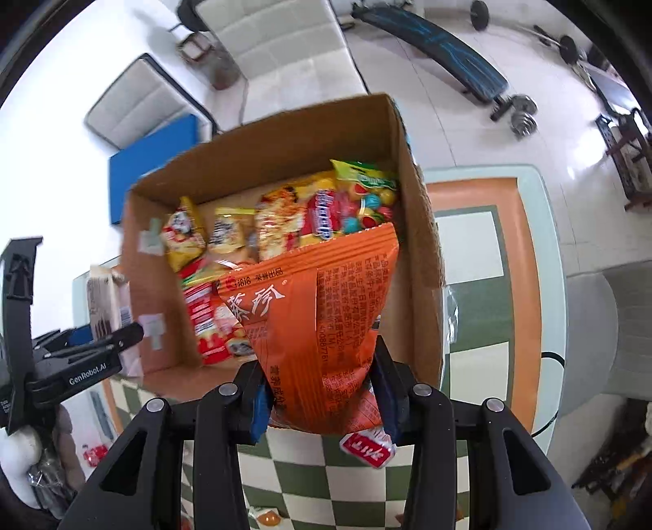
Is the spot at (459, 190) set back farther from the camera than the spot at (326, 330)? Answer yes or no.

yes

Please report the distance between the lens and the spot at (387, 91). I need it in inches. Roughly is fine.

38

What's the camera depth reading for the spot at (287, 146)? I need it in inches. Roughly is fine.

9

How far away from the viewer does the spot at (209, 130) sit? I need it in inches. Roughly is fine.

29

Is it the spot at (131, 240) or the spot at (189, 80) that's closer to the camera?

spot at (131, 240)

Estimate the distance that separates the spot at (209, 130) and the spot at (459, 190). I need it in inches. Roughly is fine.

34

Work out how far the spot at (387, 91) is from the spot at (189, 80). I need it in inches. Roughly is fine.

46

